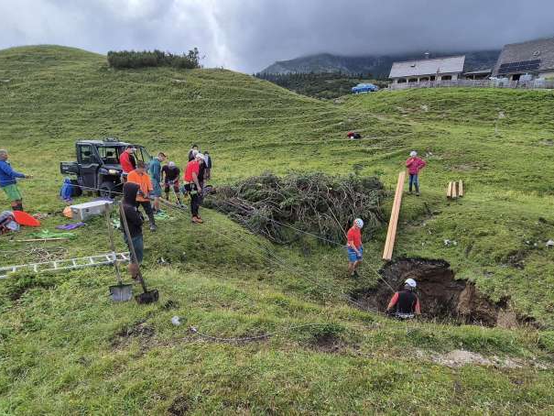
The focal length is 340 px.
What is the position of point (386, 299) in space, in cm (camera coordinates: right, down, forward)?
(301, 249, 925)

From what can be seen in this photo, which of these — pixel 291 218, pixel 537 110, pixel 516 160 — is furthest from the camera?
pixel 537 110

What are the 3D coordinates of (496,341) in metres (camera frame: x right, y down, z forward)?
(3.50, 2.12, 5.38)

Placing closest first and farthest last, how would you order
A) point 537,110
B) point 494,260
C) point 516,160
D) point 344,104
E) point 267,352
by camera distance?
point 267,352 < point 494,260 < point 516,160 < point 537,110 < point 344,104

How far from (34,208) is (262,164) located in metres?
12.1

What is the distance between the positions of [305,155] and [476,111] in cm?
1693

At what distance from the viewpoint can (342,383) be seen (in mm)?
4175

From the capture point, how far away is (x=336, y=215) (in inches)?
450

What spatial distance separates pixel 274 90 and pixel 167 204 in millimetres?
27015

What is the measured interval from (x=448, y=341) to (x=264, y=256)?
5234 millimetres

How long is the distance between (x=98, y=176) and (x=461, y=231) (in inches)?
477

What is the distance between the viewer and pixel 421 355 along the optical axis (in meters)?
4.95

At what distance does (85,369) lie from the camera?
425 centimetres

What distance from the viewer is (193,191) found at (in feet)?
32.4

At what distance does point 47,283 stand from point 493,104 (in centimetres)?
3404

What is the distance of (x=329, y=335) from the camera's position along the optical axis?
17.4 ft

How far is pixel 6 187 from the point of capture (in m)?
8.93

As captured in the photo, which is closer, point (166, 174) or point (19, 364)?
point (19, 364)

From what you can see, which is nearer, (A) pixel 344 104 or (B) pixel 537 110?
(B) pixel 537 110

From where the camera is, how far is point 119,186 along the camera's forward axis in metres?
11.8

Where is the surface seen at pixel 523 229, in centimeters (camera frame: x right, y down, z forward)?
(729, 63, 1000)

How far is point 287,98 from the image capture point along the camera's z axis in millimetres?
32496

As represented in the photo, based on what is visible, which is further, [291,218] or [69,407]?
[291,218]
